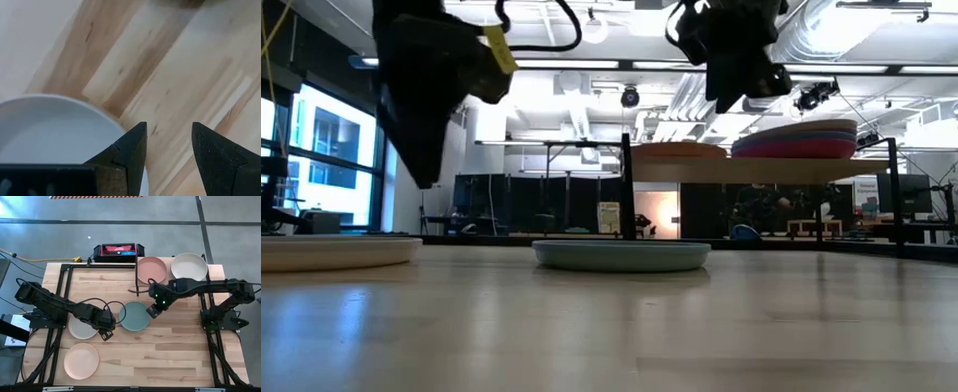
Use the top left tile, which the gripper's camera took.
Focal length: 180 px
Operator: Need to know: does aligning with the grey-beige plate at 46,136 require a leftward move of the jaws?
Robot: yes
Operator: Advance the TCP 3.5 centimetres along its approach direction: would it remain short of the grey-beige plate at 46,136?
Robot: yes
